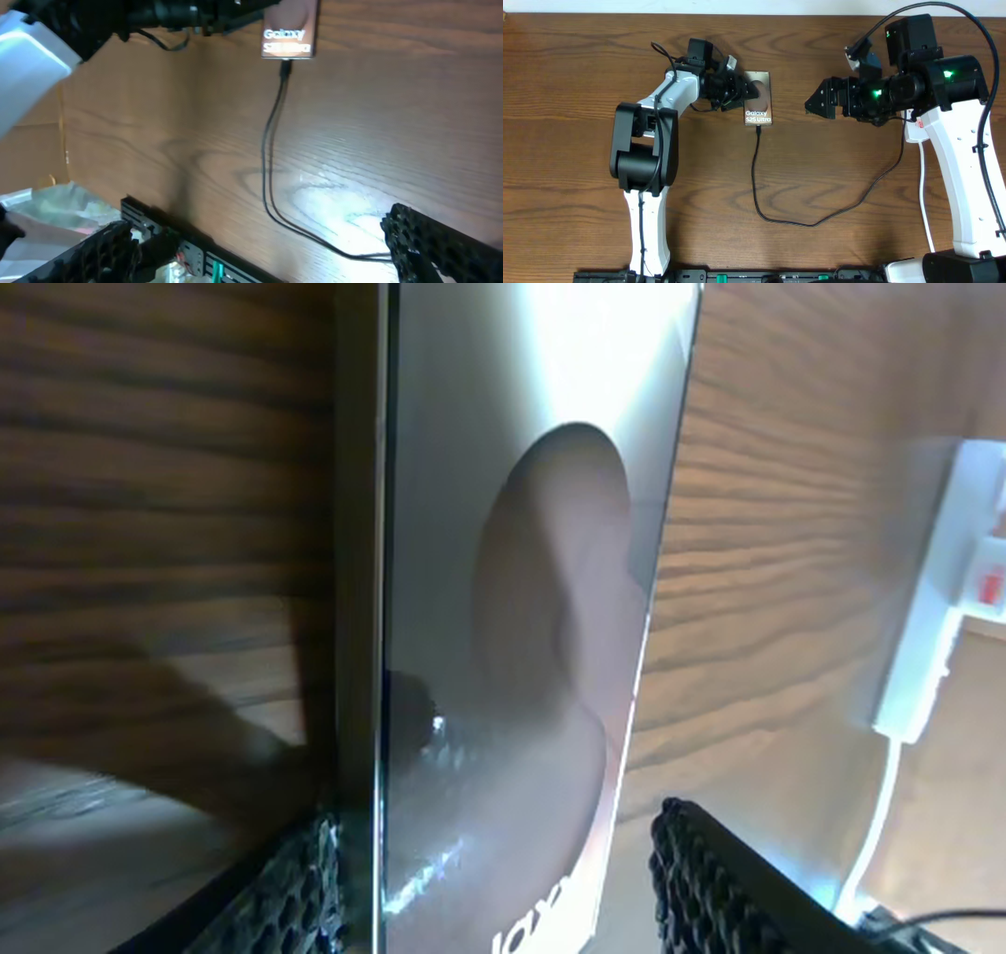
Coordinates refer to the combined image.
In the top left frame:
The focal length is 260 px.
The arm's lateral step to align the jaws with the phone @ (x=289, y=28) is 5.0 centimetres right.
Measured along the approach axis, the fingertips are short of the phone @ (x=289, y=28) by 28.7 centimetres.
